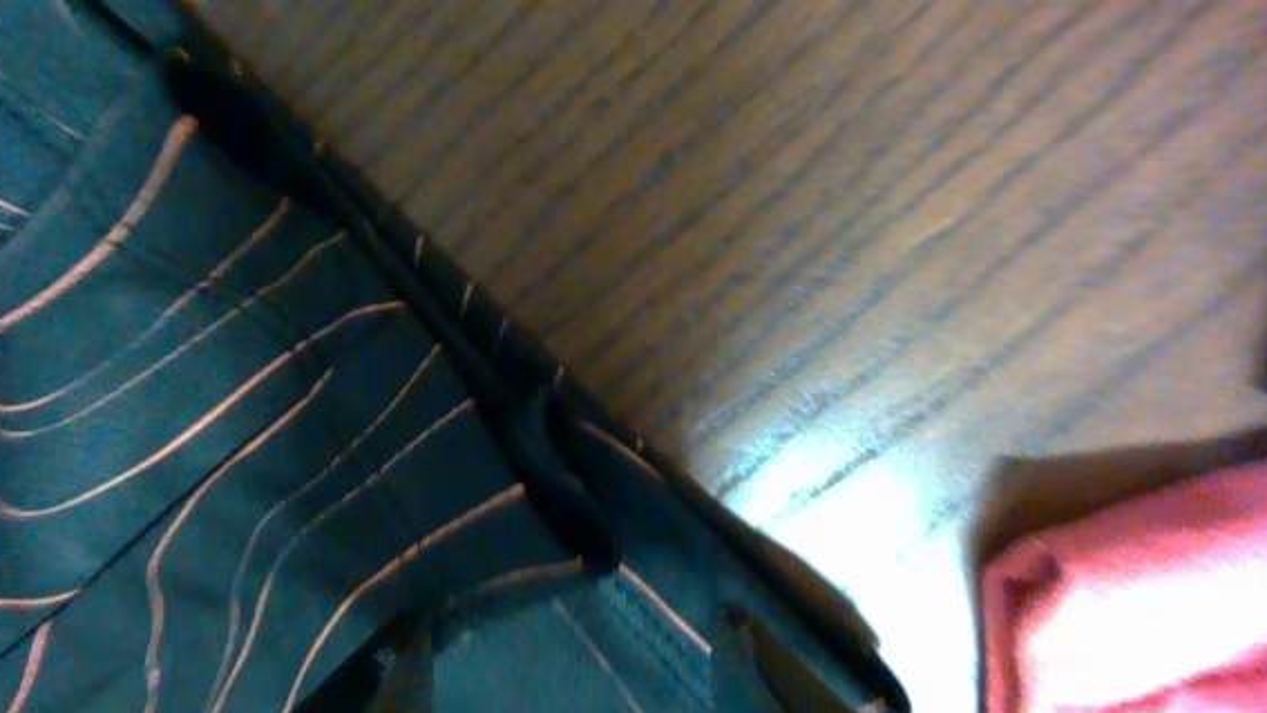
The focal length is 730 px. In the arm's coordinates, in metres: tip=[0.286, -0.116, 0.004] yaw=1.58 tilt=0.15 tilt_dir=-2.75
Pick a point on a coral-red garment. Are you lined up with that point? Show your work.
Coral-red garment: at (1134, 595)
Going straight down, the gripper lands at: (573, 588)
Offset right in the image ~ 0.074 m
Offset up in the image ~ 0.009 m
Image right, in the arm's axes = (cos(yaw), sin(yaw)) = (cos(1.58), sin(1.58)) = (-0.009, 1.000)
Image up, in the arm's axes = (-sin(yaw), cos(yaw)) = (-1.000, -0.009)
Move = offset right * image right + offset up * image up = 0.074 * (-0.009, 1.000) + 0.009 * (-1.000, -0.009) = (-0.010, 0.074) m
Goal = tip + move = (0.286, -0.116) + (-0.010, 0.074) = (0.276, -0.042) m
Length of the move = sqrt((-0.010)**2 + 0.074**2) = 0.075 m
Lined up (within 0.02 m)? 0.075 >= 0.02, so no
